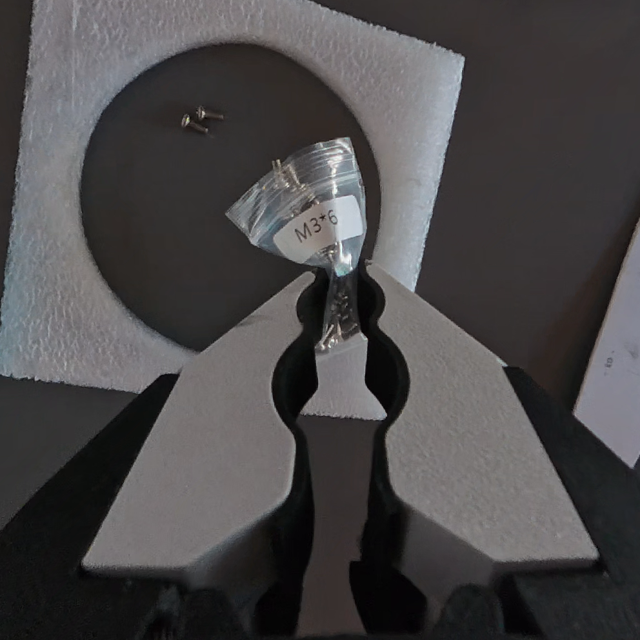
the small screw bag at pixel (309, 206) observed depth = 12.3 cm
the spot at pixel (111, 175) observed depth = 15.7 cm
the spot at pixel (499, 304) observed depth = 18.5 cm
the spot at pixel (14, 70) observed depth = 14.8 cm
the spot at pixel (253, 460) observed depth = 7.9 cm
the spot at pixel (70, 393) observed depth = 16.6 cm
